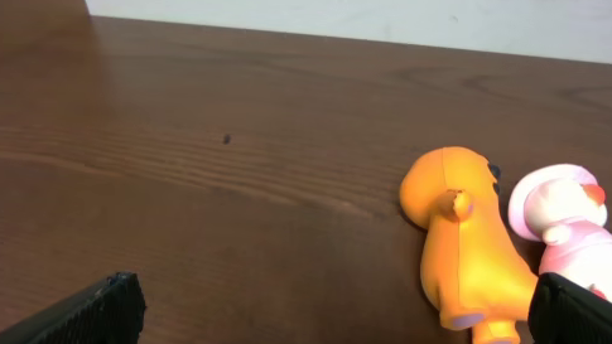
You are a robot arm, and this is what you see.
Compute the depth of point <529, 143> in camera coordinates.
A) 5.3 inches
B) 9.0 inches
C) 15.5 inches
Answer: C
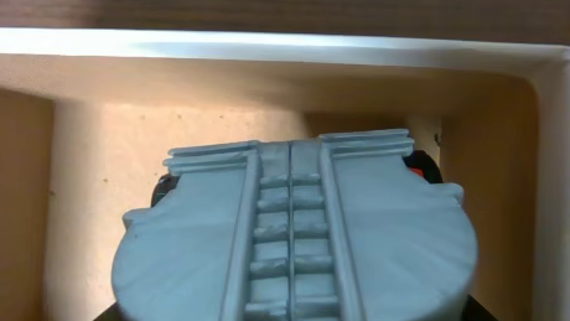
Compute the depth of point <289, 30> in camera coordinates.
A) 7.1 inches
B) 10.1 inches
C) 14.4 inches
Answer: A
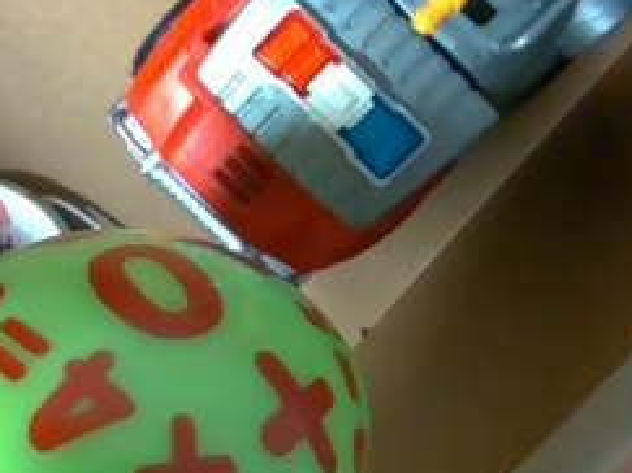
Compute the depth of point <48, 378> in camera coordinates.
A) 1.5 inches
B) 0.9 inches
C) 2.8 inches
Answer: C
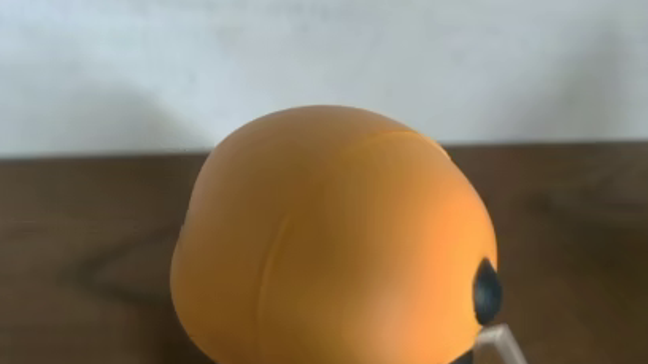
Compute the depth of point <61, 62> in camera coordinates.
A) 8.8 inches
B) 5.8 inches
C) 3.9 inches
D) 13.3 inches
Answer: D
